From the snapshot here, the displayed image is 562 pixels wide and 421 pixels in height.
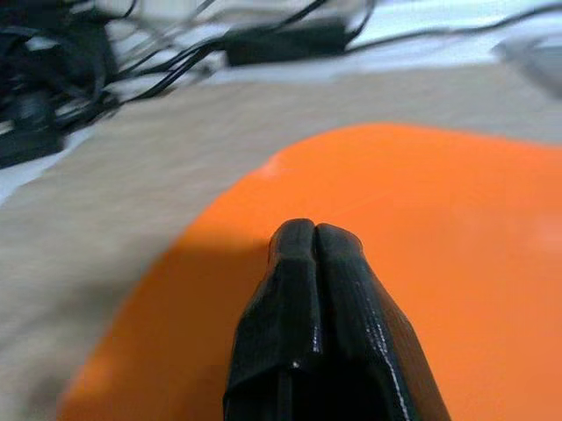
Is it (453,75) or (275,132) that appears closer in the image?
(275,132)

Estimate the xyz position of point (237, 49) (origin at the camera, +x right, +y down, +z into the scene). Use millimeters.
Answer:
(-49, -172, 371)

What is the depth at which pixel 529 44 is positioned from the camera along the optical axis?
0.300 meters

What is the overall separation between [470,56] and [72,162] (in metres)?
0.326

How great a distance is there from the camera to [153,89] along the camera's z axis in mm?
328

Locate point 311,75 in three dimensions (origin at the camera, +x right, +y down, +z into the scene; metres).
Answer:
(0.024, -0.121, 0.313)

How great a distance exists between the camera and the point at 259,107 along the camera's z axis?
270 millimetres

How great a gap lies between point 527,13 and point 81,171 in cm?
43.3

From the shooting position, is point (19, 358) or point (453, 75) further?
point (453, 75)

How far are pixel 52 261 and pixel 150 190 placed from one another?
0.197 feet

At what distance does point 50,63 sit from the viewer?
343 mm

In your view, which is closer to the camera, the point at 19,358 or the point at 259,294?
the point at 259,294

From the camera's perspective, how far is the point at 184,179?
202mm

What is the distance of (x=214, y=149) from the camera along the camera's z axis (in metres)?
0.227

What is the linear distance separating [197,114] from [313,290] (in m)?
0.241

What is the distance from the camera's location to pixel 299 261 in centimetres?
7.3

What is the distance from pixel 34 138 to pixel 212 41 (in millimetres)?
200

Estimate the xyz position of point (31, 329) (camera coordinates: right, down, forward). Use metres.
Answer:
(-0.092, 0.042, 0.128)

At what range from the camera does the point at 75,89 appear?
0.332 metres

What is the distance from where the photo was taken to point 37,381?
0.108 meters

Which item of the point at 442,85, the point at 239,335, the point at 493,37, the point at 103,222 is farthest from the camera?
the point at 493,37

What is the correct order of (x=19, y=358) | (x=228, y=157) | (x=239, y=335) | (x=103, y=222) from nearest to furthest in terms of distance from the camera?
(x=239, y=335), (x=19, y=358), (x=103, y=222), (x=228, y=157)

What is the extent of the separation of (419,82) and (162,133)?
0.657 feet
